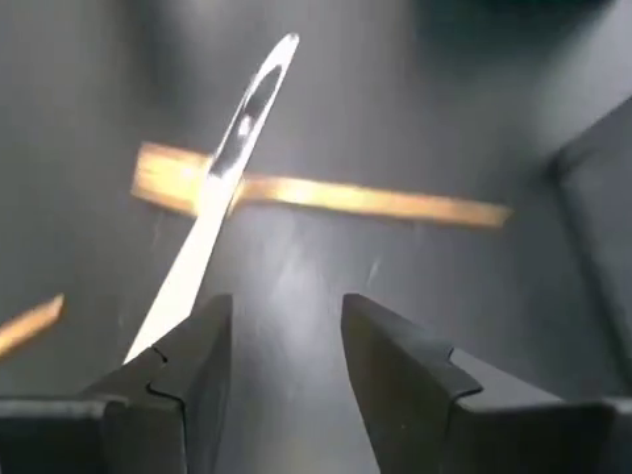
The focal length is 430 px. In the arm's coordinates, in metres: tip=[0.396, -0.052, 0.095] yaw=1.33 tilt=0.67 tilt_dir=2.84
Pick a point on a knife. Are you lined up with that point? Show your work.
Knife: pixel (171, 307)
Where the gripper would land, going straight down: (266, 340)
Error right in the image: about -0.043 m
Error up in the image: about 0.013 m
Image right, in the arm's axes = (cos(yaw), sin(yaw)) = (cos(1.33), sin(1.33)) = (0.238, 0.971)
Image up, in the arm's axes = (-sin(yaw), cos(yaw)) = (-0.971, 0.238)
Move = error right * image right + error up * image up = -0.043 * (0.238, 0.971) + 0.013 * (-0.971, 0.238) = (-0.023, -0.039) m
New position = tip + move = (0.396, -0.052) + (-0.023, -0.039) = (0.373, -0.091) m
Length of the move = sqrt((-0.023)^2 + (-0.039)^2) = 0.045 m
Lined up (within 0.02 m)? 0.045 >= 0.02, so no
